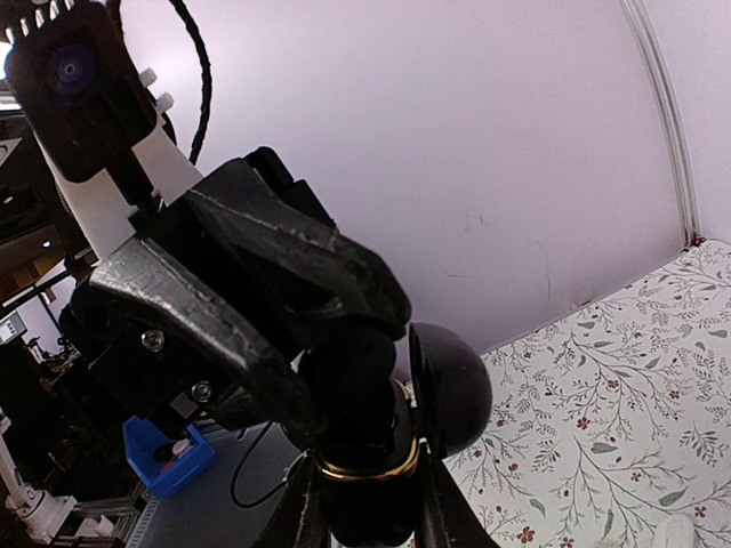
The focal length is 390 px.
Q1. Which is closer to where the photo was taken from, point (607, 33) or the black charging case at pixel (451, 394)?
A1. the black charging case at pixel (451, 394)

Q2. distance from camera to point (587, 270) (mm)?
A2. roughly 664 mm

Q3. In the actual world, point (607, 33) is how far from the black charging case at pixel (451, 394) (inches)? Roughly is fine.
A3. roughly 29 in

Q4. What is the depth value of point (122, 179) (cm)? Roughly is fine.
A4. roughly 11 cm

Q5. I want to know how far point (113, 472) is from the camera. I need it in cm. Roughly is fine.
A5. roughly 223 cm

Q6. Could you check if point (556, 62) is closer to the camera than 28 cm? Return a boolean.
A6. false

